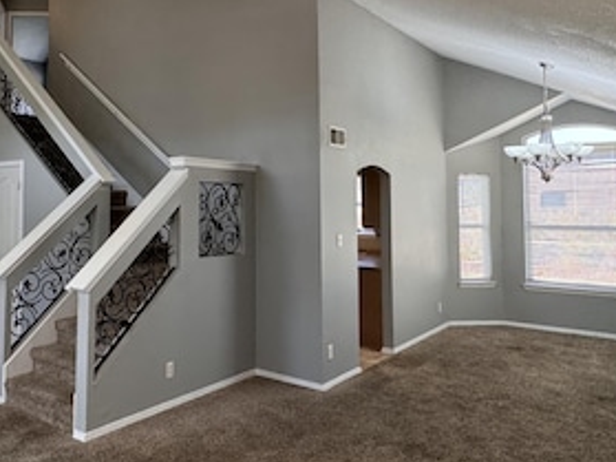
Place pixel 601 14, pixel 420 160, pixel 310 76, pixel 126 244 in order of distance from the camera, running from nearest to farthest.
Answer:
pixel 601 14 < pixel 126 244 < pixel 310 76 < pixel 420 160

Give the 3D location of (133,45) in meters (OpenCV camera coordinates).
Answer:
(-1.91, -2.04, 5.81)

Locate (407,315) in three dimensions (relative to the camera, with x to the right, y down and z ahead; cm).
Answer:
(96, 88, 692)

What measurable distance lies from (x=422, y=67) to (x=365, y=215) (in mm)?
1901

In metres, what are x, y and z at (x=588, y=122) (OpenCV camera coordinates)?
(3.21, -1.39, 7.99)

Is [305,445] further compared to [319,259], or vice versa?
[319,259]

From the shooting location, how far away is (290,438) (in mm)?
4060

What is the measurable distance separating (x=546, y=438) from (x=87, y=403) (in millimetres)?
3100

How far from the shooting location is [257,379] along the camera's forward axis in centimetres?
522

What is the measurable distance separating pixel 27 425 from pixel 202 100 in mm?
3300

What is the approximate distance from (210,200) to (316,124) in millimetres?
1128

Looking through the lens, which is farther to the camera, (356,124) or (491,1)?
(356,124)

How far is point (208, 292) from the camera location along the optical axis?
15.5 feet

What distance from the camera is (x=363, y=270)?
684 cm

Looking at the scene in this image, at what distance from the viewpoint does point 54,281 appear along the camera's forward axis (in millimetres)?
4676

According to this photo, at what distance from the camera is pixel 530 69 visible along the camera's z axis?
635 cm

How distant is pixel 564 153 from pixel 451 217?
1.47 metres

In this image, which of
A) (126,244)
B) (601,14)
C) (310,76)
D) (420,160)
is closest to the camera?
(601,14)

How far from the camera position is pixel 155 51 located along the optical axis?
5.68m

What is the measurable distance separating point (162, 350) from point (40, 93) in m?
3.18

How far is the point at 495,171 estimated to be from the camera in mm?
8585

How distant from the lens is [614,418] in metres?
5.14

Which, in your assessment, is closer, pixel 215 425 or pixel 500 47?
pixel 215 425
